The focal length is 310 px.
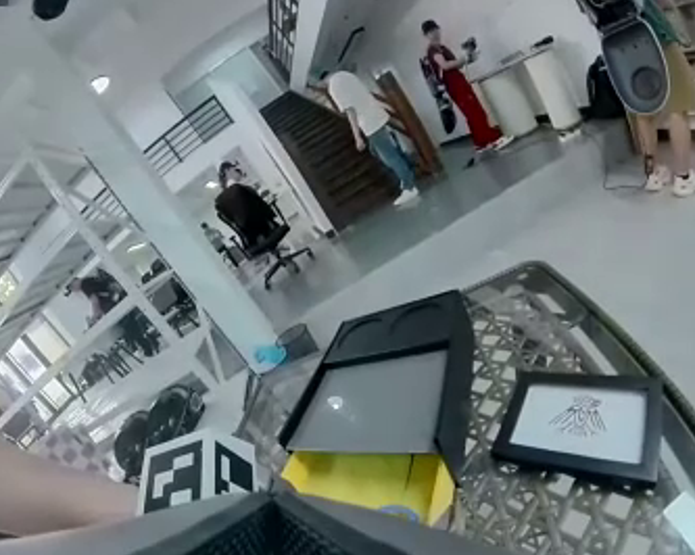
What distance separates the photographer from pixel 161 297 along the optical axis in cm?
310.9

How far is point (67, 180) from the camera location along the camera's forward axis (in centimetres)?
146.0

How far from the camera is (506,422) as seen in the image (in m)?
0.302

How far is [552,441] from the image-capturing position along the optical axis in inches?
10.15

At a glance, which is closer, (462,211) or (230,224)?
(462,211)

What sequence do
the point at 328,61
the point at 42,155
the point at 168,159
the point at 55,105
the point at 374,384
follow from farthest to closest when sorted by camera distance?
the point at 168,159
the point at 328,61
the point at 55,105
the point at 42,155
the point at 374,384

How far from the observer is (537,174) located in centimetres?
212.4

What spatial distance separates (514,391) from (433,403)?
10.4 cm

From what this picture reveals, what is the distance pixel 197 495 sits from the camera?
147mm

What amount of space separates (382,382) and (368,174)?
13.466 feet

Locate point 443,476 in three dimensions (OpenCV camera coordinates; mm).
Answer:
(94, 174, 251)

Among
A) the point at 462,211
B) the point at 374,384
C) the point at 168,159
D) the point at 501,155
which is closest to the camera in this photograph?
the point at 374,384

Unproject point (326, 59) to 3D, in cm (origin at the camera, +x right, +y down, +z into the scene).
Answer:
(-21.8, -375.8, 510.4)

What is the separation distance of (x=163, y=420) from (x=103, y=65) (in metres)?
6.672

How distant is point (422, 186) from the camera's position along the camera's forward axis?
346.5 cm

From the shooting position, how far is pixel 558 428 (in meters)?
0.266

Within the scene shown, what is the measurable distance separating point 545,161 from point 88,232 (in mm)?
2860

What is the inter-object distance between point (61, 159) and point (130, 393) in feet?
4.506

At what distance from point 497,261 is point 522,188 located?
594 millimetres

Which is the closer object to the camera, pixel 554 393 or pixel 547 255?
pixel 554 393

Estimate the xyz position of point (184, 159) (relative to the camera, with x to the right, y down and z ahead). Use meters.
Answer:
(-3.452, -2.742, 6.353)

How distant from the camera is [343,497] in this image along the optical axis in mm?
312

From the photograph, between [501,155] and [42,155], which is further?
[501,155]
